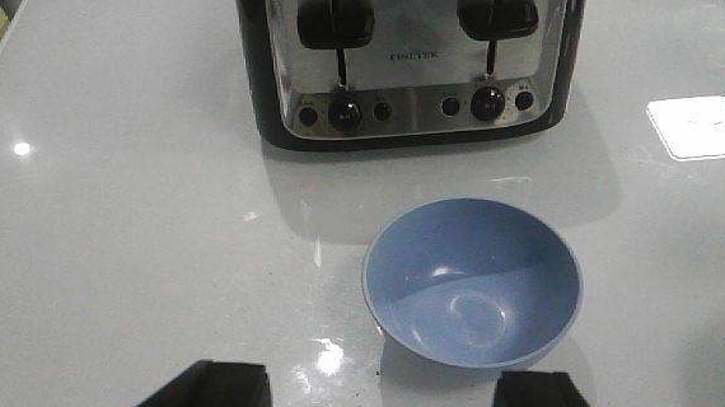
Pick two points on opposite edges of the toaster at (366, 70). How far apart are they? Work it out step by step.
True size ~ 25.4 cm
Opposite edges: (247, 70), (571, 70)
Size in the image = 571 - 247 = 324 px
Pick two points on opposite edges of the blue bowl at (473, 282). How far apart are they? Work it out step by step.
True size ~ 13.3 cm
Opposite edges: (364, 283), (580, 283)
Size in the image = 580 - 364 = 216 px
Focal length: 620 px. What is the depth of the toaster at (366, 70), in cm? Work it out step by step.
Depth = focal length * true size / size in the image = 620 * 25.4 / 324 = 48.6 cm
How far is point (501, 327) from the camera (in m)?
0.42
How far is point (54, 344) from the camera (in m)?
0.43
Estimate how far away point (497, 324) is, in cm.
41.9
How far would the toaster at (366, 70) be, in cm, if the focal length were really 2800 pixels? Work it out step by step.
Depth = focal length * true size / size in the image = 2800 * 25.4 / 324 = 219.5 cm
